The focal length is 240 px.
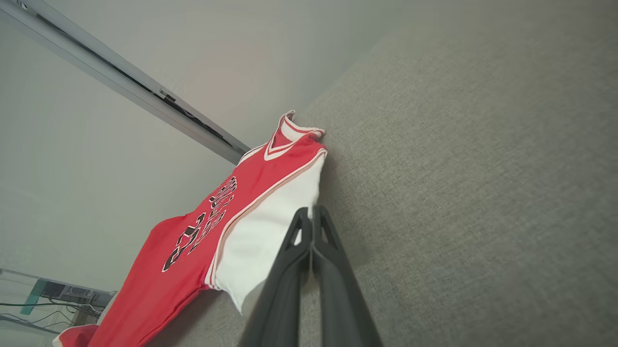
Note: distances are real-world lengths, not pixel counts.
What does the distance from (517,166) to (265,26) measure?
0.503 metres

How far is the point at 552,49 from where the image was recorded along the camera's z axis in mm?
140

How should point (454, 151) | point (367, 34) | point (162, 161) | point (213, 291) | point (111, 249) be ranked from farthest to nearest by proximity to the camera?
point (111, 249)
point (162, 161)
point (367, 34)
point (213, 291)
point (454, 151)

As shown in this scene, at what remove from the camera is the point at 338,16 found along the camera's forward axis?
46.7 cm

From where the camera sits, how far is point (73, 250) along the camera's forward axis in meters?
0.780

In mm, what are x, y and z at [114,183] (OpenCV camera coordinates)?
(-536, -27, 641)

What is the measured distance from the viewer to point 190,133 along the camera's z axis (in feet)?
1.942

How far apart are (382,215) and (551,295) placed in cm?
8.7

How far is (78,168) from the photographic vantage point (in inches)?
23.17

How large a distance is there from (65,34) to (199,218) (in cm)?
45.1

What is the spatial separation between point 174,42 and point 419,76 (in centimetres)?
48.3

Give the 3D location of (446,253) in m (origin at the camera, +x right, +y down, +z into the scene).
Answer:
(0.072, 0.032, 0.123)

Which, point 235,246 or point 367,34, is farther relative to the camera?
point 367,34

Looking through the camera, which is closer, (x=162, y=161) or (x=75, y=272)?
(x=162, y=161)

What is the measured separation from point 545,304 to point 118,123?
28.72 inches

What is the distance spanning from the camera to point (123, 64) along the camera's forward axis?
0.471 m

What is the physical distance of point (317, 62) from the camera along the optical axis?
524mm

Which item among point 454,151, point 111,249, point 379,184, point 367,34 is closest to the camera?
point 454,151

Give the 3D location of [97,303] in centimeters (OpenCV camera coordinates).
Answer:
(-123.4, 64.8, 133.3)

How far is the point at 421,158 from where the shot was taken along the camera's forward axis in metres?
0.162

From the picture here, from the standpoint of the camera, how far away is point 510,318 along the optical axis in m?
0.095

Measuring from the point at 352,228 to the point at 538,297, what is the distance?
0.330 ft

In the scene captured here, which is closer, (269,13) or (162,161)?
(269,13)
